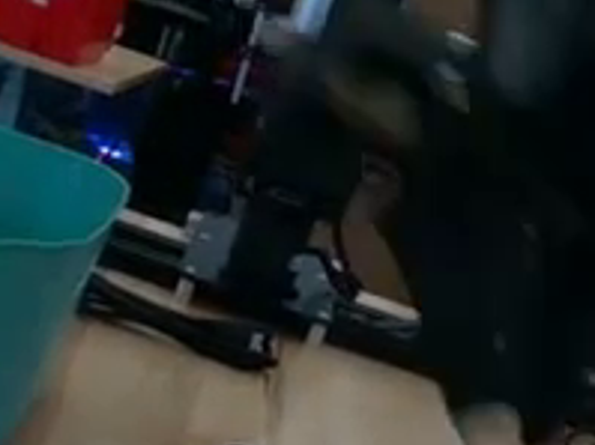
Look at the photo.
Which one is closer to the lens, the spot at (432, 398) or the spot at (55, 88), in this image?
the spot at (432, 398)
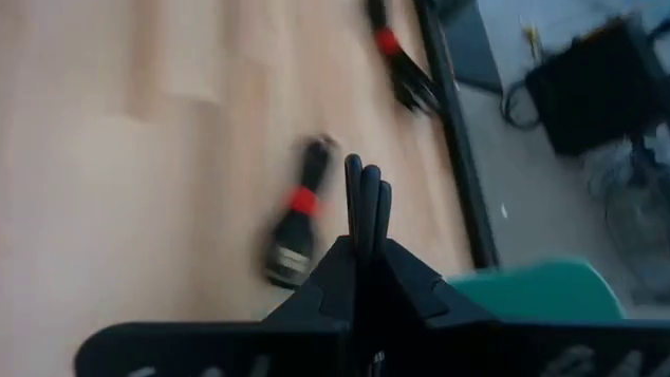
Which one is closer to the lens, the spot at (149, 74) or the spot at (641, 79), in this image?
the spot at (149, 74)
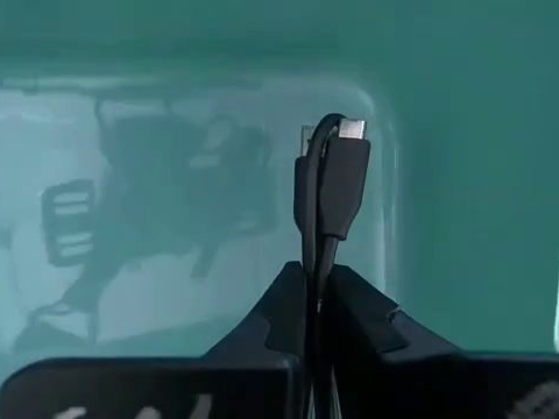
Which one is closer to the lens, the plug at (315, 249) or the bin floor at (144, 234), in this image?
the plug
